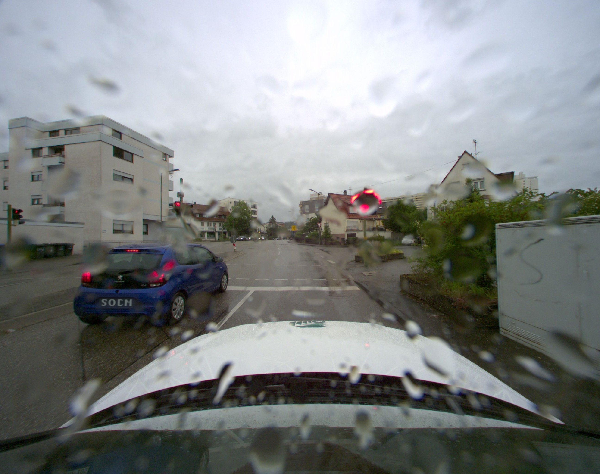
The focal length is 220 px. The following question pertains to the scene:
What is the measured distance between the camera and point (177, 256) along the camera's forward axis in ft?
13.2

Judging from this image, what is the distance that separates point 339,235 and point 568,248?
120 feet

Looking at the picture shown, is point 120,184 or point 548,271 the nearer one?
point 548,271

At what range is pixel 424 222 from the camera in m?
4.53

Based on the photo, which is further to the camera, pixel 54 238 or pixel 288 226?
pixel 288 226

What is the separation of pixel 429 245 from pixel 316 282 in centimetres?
364

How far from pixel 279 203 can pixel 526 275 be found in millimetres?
65064

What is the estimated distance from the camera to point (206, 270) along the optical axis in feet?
17.1

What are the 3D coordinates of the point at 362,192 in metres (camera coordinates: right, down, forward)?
(2.64, -1.93, 10.10)

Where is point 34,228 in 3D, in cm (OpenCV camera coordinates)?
(-1742, -44, 1452)

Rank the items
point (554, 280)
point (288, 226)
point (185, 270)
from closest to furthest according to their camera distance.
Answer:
1. point (554, 280)
2. point (185, 270)
3. point (288, 226)

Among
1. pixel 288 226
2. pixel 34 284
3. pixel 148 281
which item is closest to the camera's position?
pixel 148 281

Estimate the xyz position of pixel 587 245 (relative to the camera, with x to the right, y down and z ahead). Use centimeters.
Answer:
(267, 9, 211)

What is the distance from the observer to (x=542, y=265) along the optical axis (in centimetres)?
252

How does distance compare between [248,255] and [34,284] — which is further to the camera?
[248,255]

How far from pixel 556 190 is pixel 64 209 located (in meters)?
59.5

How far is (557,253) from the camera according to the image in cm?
237

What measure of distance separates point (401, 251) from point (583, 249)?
10.9 m

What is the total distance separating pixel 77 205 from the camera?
2509 centimetres

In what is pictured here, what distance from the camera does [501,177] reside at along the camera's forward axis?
2384 centimetres

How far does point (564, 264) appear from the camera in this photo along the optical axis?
7.53ft

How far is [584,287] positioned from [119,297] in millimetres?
5959

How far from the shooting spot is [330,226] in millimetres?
41115
